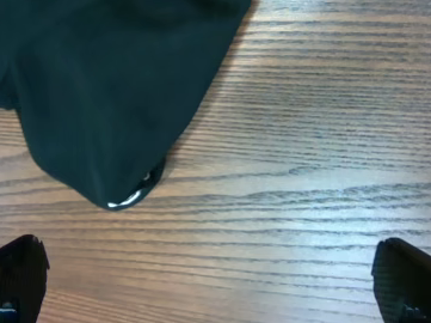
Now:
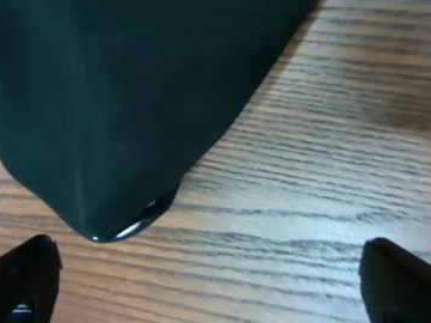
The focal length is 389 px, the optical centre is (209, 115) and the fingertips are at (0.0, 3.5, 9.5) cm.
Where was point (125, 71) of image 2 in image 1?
[119, 86]
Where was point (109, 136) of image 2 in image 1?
[111, 134]
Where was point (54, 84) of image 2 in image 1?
[68, 101]
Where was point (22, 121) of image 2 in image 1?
[49, 129]
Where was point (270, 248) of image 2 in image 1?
[234, 202]
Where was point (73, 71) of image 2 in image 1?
[82, 90]
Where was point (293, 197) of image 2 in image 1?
[246, 163]
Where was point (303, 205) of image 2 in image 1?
[254, 168]
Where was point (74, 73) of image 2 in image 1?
[83, 92]
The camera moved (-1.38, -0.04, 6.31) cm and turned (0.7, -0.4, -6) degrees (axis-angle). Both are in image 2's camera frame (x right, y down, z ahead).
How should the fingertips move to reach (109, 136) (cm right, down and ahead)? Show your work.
In image 1: (111, 134)
Lens distortion: small
Without the rotation = (111, 134) rotated by (-0.7, 0.4, 6) degrees = (112, 129)
Disparity in y = 129 - 136 = -7 px, too small to triangulate
Depth by eye ≈ 15.0 cm
Right of the camera = (x - centre x) * depth / focal length = (109 - 209) * 15.0 / 389 = -3.9 cm
Down from the camera = (y - centre y) * depth / focal length = (136 - 115) * 15.0 / 389 = 0.8 cm
Offset = (right, down, depth) - fingertips = (-3.9, 0.8, 15.0) - (0.0, 3.5, 9.5) = (-3.9, -2.7, 5.5) cm
Would closing now pinch that exact spot? no
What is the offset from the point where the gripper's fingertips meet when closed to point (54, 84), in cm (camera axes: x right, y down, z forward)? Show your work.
In image 1: (68, 101)
Lens distortion: small
Without the rotation = (68, 101) rotated by (-0.7, 0.4, 6) degrees = (73, 91)
Disparity in x = 73 - 54 = 19 px
Pixels from centre = 73 - 209 = -136 px
Depth = (focal length * move right - pixels from centre * move ahead) / disparity = (389 * (-1.38) - (-136) * 6.31) / 19 = (-536.82 - (-858.16)) / 19 = 321.34 / 19 = 16.9 cm
Right of the camera = (x - centre x) * depth / focal length = (54 - 209) * 16.9 / 389 = -6.7 cm
Down from the camera = (y - centre y) * depth / focal length = (84 - 115) * 16.9 / 389 = -1.3 cm
Offset = (right, down, depth) - fingertips = (-6.7, -1.3, 16.9) - (0.0, 3.5, 9.5) = (-6.7, -4.8, 7.4) cm
Would closing now pinch that exact spot? no
